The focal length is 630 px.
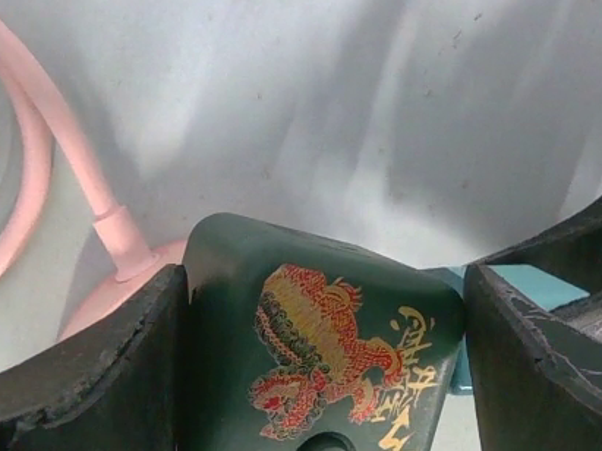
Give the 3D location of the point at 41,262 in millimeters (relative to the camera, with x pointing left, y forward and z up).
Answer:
(73, 185, -11)

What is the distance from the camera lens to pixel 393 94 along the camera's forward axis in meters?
0.214

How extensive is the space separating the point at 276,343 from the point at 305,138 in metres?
0.103

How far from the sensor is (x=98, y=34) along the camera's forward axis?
0.178 metres

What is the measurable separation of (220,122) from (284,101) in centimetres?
2.2

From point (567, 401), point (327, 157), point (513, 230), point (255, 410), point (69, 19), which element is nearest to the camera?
point (567, 401)

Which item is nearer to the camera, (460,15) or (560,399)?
(560,399)

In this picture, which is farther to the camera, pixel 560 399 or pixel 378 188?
pixel 378 188

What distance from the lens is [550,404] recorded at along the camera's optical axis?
6.8cm

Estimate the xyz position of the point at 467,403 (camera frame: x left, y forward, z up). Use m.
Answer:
(-0.021, 0.080, -0.023)

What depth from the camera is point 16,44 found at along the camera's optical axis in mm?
168

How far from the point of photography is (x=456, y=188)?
231 millimetres

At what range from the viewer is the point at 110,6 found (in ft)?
0.581

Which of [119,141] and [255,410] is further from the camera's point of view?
[119,141]

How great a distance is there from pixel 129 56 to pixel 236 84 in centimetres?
3.2

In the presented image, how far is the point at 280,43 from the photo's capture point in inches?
7.73

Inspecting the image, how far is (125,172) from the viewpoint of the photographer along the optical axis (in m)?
0.188

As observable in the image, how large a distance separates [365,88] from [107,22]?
8.3 centimetres

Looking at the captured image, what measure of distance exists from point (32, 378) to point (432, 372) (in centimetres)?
6.4

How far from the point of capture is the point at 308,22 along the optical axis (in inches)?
7.81

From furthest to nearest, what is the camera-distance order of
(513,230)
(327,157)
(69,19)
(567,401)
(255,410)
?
(513,230) → (327,157) → (69,19) → (255,410) → (567,401)

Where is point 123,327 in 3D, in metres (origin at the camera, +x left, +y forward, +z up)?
(0.027, 0.099, -0.015)

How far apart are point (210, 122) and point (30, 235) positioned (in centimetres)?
6.0
